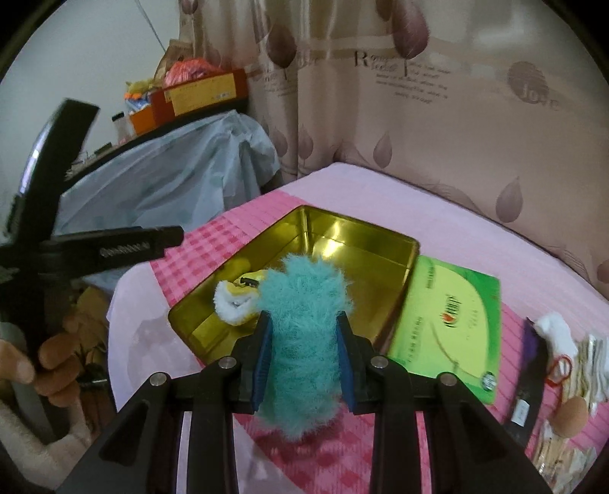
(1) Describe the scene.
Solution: A black gripper holds a fuzzy teal item over a table with a pink checked cloth. A gold tray, a flat green item and several small objects lie on the table. Behind it are a patterned curtain and a covered surface with boxes and other items on top.
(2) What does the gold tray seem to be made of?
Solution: It seems to be made of shiny metal.
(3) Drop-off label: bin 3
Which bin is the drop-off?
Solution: The drop-off is bin 3.
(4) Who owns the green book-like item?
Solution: I can't tell who owns it from the photo.
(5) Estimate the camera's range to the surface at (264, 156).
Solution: 80.7 centimeters
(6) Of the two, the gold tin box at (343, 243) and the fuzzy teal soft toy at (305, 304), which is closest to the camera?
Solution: The fuzzy teal soft toy
